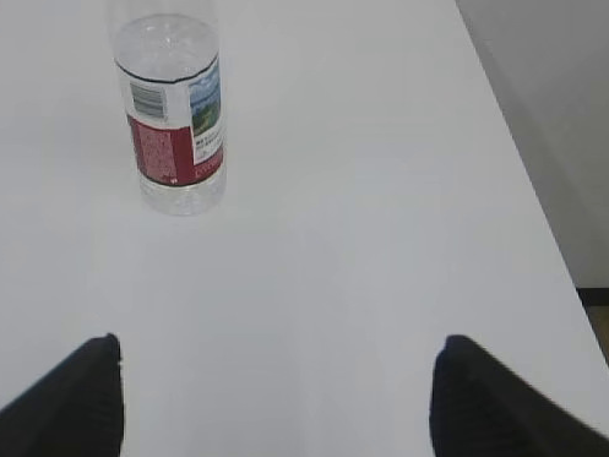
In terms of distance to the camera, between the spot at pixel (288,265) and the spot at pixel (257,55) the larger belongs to the spot at pixel (257,55).
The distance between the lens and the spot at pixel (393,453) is 33.8 cm.
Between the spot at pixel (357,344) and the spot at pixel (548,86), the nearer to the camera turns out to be the spot at pixel (357,344).
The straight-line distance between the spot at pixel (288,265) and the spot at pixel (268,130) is 13.1 cm.
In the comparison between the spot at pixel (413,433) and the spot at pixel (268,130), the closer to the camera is the spot at pixel (413,433).
